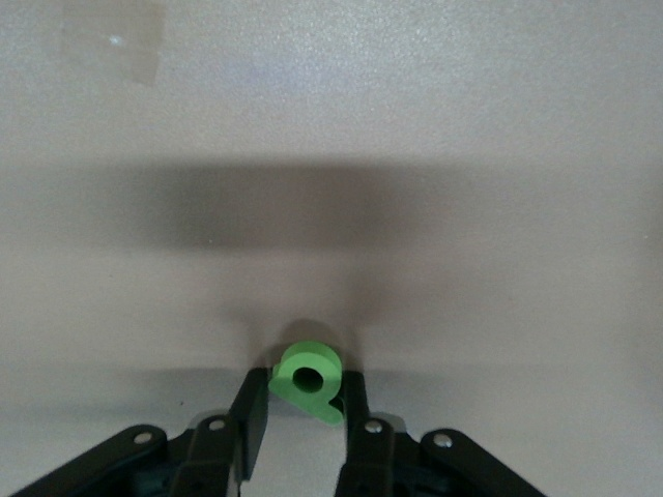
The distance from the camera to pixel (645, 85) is 12.3cm.
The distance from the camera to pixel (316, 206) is 13.6cm.
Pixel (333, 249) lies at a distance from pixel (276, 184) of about 2.9cm.
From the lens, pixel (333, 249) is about 14.0cm away.
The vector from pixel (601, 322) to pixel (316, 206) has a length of 11.3cm.
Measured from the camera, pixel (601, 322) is 14.6cm away.
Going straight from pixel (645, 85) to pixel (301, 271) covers 12.4cm.
